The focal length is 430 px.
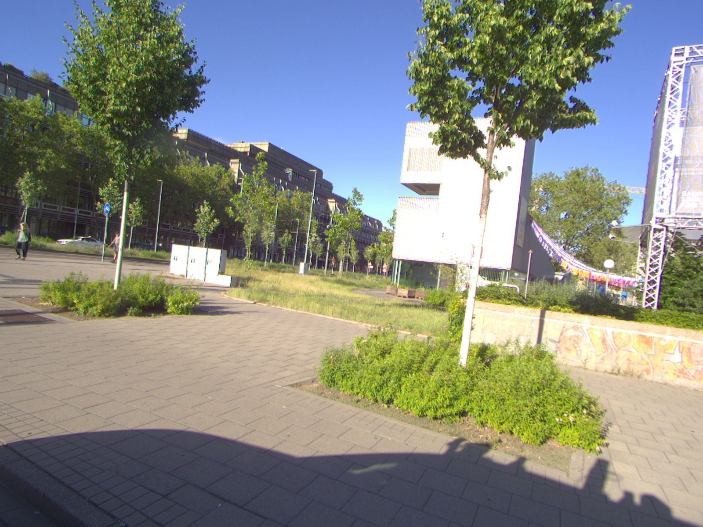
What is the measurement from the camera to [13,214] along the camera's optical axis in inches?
2426

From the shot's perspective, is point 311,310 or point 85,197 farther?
point 85,197

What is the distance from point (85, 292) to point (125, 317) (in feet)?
2.78

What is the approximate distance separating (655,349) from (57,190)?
59.3 m

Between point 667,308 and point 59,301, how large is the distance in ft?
54.9

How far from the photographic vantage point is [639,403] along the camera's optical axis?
576 centimetres

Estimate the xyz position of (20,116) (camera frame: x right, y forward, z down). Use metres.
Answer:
(-37.51, 49.74, -16.01)

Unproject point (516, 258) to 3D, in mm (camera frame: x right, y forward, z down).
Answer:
(12589, 32952, -367)

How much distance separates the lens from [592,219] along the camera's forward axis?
6490 cm

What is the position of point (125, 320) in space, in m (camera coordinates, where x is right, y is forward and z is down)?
(-3.94, 7.53, 0.95)

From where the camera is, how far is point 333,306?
11547 mm

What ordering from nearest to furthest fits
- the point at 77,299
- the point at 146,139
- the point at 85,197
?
the point at 77,299 → the point at 146,139 → the point at 85,197

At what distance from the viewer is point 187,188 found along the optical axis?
69.9 m

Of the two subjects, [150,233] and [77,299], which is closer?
[77,299]

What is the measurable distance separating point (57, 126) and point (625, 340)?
64.3 m

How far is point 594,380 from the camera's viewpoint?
6965mm

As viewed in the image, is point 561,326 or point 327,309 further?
point 327,309

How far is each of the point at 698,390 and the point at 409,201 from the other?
29.4 metres

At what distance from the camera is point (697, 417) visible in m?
5.35

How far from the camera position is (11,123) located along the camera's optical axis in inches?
2294

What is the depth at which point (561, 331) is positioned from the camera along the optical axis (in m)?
8.11

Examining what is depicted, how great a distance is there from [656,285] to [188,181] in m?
71.9

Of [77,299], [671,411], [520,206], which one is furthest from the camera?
[520,206]
